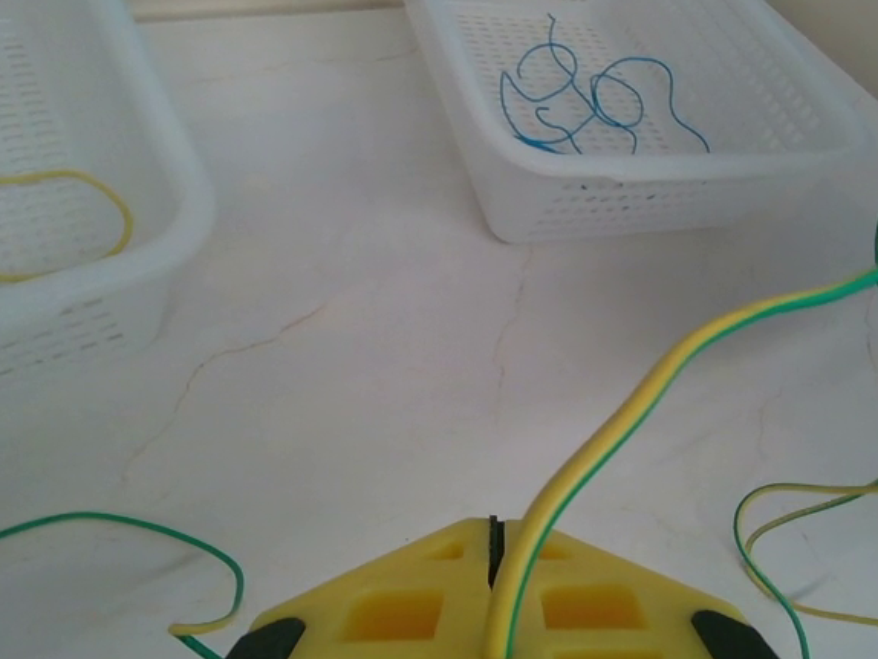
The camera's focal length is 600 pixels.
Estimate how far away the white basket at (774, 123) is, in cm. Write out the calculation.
Real span ≈ 26.0 cm
Opposite edges: (444, 102), (845, 102)
Apparent span = 845 - 444 = 401 px
Depth = focal length × real span / apparent span = 600 × 26.0 / 401 = 38.9 cm
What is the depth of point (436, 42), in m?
0.33
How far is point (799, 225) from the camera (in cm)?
48.0
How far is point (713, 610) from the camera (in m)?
0.07
